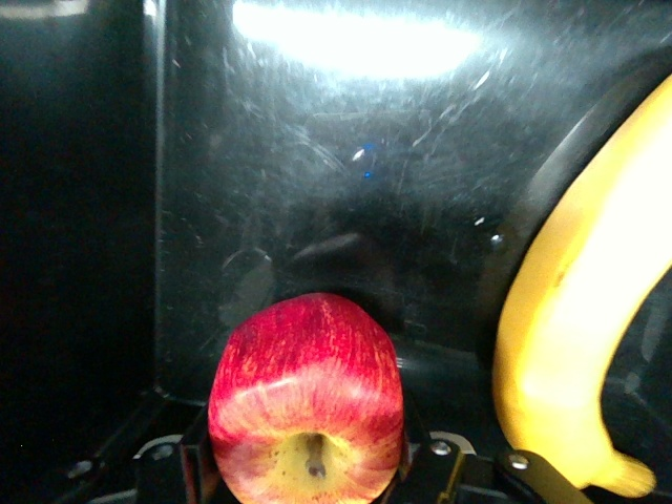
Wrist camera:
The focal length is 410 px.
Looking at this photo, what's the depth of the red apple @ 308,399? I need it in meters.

0.117 meters.

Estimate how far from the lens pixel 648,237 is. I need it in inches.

4.7 inches.

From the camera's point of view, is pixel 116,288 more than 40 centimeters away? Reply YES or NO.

NO.

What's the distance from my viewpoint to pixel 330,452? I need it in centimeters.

13.5 centimeters.

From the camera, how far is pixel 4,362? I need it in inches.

4.8 inches.

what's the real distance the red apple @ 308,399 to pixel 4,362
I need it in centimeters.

9.3 centimeters.

